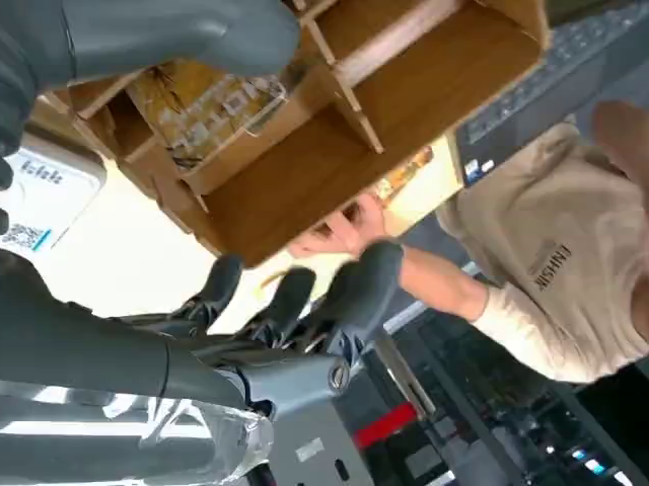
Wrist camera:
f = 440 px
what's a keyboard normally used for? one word typing
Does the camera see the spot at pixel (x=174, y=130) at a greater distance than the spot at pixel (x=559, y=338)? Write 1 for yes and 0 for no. 0
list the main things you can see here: wooden compartment box, dark robot hands, person in beige top, keyboard, white device with QR code
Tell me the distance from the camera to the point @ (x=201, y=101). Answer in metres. 0.176 m
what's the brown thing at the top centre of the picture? wooden box with compartments
